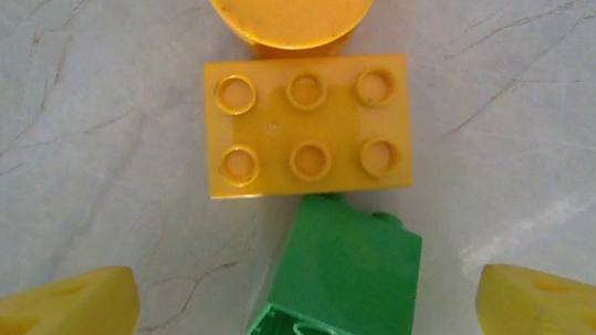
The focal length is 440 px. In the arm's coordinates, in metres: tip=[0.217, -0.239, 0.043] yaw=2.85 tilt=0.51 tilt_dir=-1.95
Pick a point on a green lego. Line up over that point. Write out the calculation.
Green lego: at (337, 309)
Going straight down, the gripper lands at: (306, 287)
Gap right in the image: about 0.007 m
Gap up in the image: about -0.004 m
Image right, in the arm's axes = (cos(yaw), sin(yaw)) = (cos(2.85), sin(2.85)) = (-0.958, 0.287)
Image up, in the arm's axes = (-sin(yaw), cos(yaw)) = (-0.287, -0.958)
Move = gap right * image right + gap up * image up = 0.007 * (-0.958, 0.287) + (-0.004) * (-0.287, -0.958) = (-0.006, 0.006) m
Goal = tip + move = (0.217, -0.239) + (-0.006, 0.006) = (0.211, -0.233) m
Length of the move = sqrt((-0.006)^2 + 0.006^2) = 0.008 m
Lined up before the move (within 0.02 m)? 0.008 < 0.02, so yes
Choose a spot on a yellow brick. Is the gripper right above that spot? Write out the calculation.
Yellow brick: at (299, 126)
Going straight down, the gripper lands at: (306, 287)
Gap right in the image: about -0.001 m
Gap up in the image: about 0.035 m
Image right, in the arm's axes = (cos(yaw), sin(yaw)) = (cos(2.85), sin(2.85)) = (-0.958, 0.287)
Image up, in the arm's axes = (-sin(yaw), cos(yaw)) = (-0.287, -0.958)
Move = gap right * image right + gap up * image up = -0.001 * (-0.958, 0.287) + 0.035 * (-0.287, -0.958) = (-0.009, -0.034) m
Goal = tip + move = (0.217, -0.239) + (-0.009, -0.034) = (0.208, -0.273) m
Length of the move = sqrt((-0.009)^2 + (-0.034)^2) = 0.035 m
Lined up (within 0.02 m)? 0.035 >= 0.02, so no
